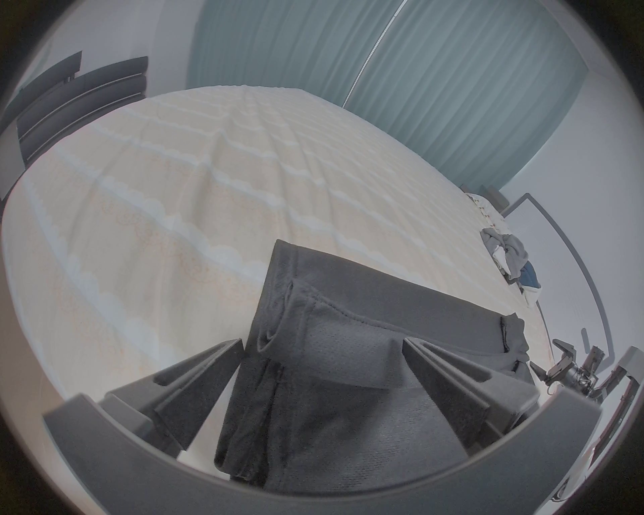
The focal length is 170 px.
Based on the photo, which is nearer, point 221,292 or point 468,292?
point 221,292

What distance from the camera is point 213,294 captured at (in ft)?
0.326

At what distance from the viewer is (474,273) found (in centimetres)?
29.3

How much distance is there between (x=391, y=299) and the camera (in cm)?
14.0

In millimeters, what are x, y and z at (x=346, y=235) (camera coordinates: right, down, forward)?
(27, -23, 181)

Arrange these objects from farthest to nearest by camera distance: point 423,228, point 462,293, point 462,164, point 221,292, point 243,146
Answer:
point 462,164 > point 423,228 > point 462,293 > point 243,146 > point 221,292

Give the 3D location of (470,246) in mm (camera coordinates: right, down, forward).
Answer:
(399, -30, 373)

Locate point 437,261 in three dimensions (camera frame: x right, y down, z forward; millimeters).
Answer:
(180, 5, 239)

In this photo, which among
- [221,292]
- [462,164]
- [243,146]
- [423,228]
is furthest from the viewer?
[462,164]

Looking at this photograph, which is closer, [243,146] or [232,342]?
[232,342]

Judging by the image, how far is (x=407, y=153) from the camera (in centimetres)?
76.6

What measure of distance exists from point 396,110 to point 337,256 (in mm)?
1563

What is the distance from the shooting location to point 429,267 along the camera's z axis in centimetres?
21.9

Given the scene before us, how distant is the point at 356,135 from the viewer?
49.0cm

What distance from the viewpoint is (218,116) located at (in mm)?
232

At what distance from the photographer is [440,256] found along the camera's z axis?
0.830ft

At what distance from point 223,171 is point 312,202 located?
0.104 meters

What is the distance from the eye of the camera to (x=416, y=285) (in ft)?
0.538

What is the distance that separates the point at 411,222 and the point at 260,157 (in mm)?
251

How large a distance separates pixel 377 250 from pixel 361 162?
0.795 feet

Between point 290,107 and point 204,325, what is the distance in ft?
1.997

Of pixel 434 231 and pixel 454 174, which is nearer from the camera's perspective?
pixel 434 231

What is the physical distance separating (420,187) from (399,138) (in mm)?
1153
